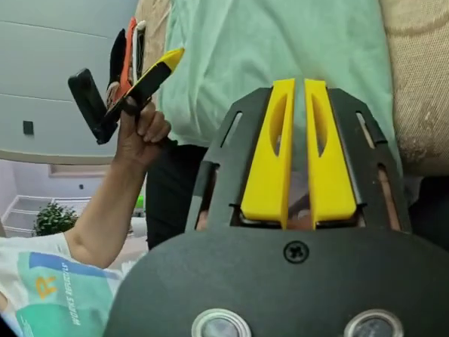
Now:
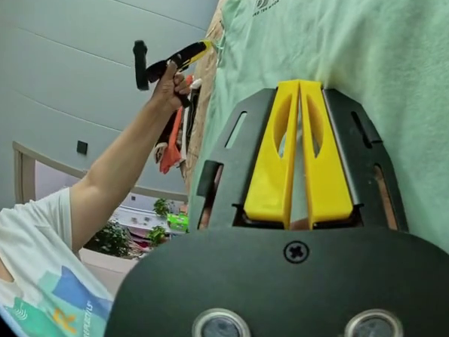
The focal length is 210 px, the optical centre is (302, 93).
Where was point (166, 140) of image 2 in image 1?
[118, 82]
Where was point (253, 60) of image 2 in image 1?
out of view
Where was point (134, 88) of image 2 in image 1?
[72, 53]
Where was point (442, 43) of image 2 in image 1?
out of view
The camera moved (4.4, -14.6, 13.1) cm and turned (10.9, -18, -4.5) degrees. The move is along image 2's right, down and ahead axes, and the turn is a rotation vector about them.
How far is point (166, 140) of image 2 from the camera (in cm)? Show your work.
In image 1: (118, 82)
Lens distortion: too large to triangulate
Depth by eye ≈ 76.0 cm
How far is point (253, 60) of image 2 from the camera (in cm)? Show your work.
In image 1: out of view, so can't triangulate
Depth by eye ≈ 31.2 cm
